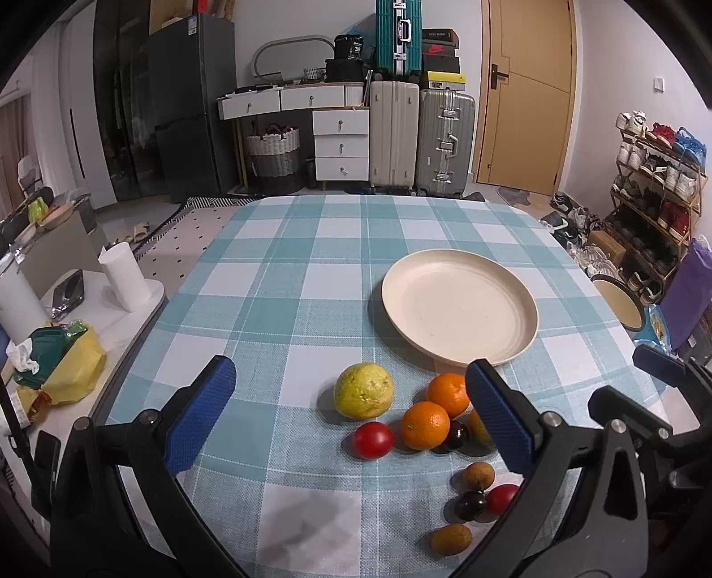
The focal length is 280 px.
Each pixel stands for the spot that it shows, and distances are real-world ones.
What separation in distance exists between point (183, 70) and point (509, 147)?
3011mm

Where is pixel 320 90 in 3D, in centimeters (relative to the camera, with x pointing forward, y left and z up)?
(150.0, 23.4, 134.1)

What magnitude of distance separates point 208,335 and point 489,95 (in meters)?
2.714

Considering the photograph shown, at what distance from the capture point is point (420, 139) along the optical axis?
1709mm

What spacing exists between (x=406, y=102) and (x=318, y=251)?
163.1 centimetres

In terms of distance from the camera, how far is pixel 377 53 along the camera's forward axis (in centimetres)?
136.4

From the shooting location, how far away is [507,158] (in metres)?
2.182

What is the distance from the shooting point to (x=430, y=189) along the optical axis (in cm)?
193.4

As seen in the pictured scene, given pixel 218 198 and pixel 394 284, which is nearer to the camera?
pixel 394 284

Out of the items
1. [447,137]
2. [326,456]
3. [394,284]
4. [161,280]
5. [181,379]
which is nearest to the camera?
[326,456]

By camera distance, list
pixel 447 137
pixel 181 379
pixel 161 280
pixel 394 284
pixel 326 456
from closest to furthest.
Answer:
pixel 326 456 → pixel 181 379 → pixel 394 284 → pixel 161 280 → pixel 447 137

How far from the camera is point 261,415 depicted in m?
0.256

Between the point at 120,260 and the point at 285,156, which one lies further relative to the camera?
the point at 285,156

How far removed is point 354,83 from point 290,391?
74.91 inches

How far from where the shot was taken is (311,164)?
198.9cm

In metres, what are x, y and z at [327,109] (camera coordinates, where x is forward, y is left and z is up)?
(1.568, 0.189, 1.207)

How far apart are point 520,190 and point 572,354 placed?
9.051 feet

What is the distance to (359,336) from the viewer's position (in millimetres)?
344

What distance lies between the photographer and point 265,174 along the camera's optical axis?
191.9 cm

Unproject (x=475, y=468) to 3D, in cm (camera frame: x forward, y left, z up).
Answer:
(19.1, -10.7, -16.2)

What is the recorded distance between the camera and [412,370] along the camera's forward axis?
306 millimetres

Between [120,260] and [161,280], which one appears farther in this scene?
[161,280]

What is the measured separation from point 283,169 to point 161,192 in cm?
150.3
